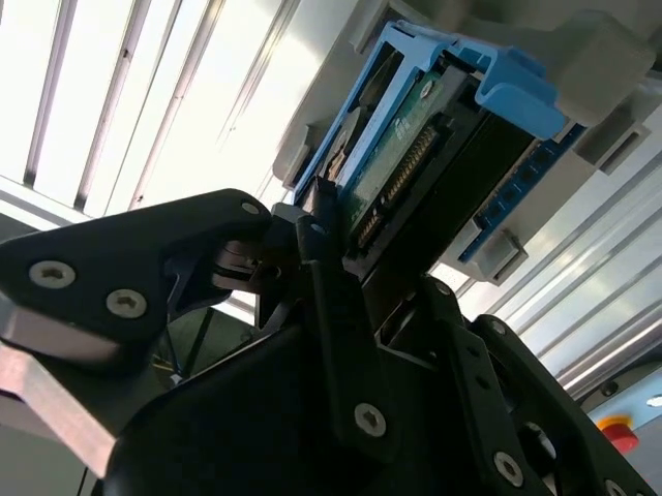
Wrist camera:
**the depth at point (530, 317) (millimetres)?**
It's roughly 386 mm from the lens.

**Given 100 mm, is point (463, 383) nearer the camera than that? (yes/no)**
Yes.

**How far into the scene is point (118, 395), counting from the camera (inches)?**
2.5 in.

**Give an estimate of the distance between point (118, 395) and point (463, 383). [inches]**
2.5 in

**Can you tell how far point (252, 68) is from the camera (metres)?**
0.275 m.

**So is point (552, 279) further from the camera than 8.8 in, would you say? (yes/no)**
Yes.

